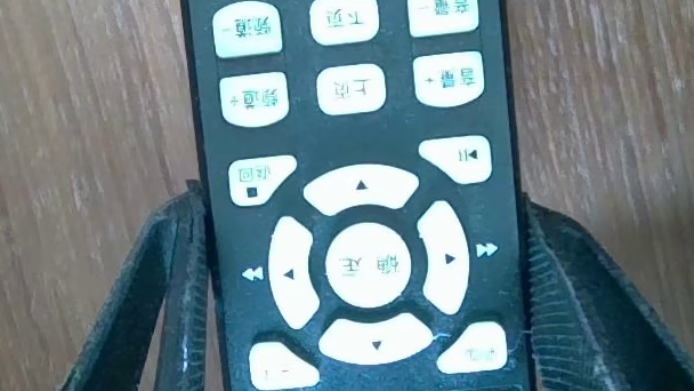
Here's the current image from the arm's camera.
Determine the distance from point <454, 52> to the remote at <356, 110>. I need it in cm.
Roughly 1.7 centimeters in a straight line.

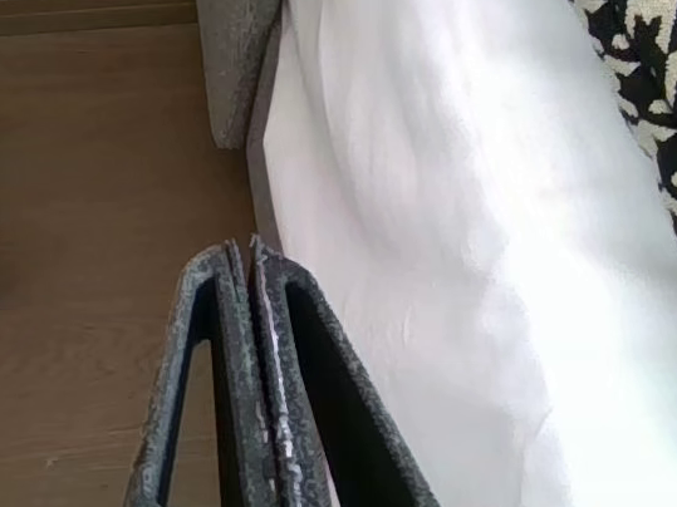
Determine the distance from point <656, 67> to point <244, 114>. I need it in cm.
Roughly 53.8 centimeters in a straight line.

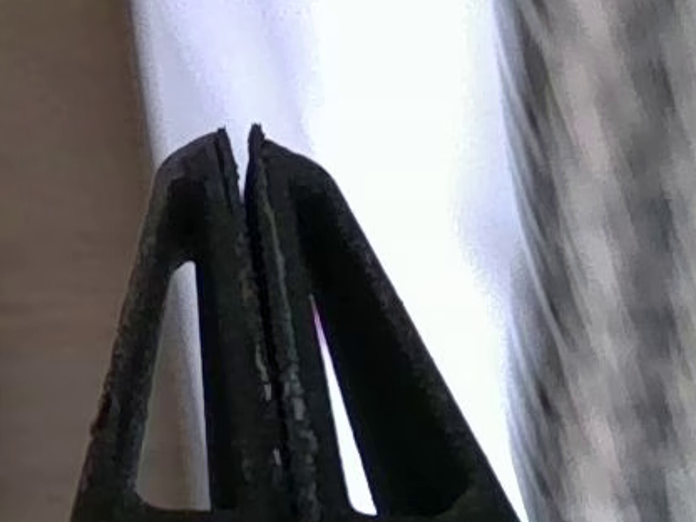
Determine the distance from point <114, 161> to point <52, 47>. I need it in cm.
Roughly 11.0 centimeters in a straight line.

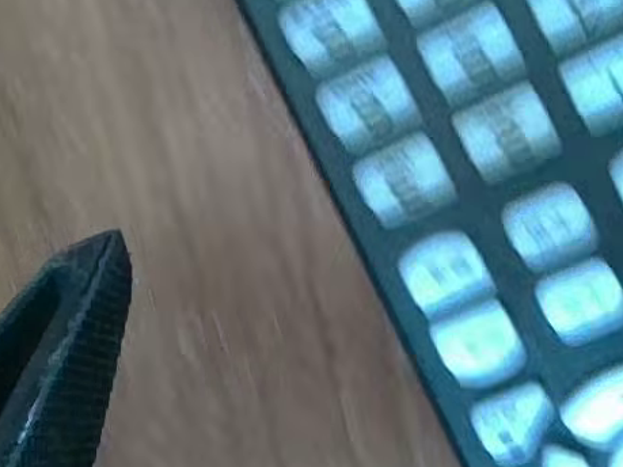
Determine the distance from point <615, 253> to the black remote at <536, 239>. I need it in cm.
Roughly 1.0 centimeters in a straight line.

